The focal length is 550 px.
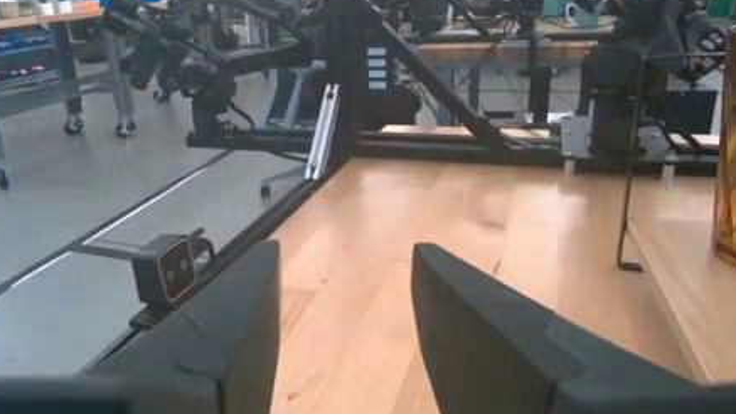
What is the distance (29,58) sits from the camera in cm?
347.7

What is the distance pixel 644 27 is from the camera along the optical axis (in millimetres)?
574

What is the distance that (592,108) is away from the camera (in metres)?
0.703

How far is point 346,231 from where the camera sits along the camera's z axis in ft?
1.877

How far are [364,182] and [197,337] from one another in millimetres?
644

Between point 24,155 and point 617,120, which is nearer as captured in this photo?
point 617,120

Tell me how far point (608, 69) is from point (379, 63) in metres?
0.291

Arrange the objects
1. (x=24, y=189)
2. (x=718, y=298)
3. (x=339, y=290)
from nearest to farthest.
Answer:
(x=718, y=298) < (x=339, y=290) < (x=24, y=189)

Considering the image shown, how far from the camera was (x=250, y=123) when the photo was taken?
899 mm

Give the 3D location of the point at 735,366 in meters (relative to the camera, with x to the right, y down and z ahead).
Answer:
(0.186, 0.081, 0.307)

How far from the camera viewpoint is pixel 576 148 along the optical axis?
0.721 metres

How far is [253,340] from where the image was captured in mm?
78

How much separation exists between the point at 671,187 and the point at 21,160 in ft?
12.173

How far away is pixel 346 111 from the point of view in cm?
79.5

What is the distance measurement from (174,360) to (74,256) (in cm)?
236.1

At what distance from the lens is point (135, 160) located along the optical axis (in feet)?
10.675

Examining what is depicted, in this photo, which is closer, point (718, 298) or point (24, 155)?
point (718, 298)

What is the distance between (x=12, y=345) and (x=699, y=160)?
5.744 feet

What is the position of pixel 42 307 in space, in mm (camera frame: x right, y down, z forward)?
(-1099, 342, 1739)

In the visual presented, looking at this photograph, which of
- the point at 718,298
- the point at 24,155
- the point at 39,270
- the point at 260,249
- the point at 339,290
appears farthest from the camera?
the point at 24,155

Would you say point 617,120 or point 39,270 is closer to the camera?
point 617,120

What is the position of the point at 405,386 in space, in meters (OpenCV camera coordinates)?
(0.022, 0.113, 0.355)

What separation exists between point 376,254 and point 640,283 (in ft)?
0.716
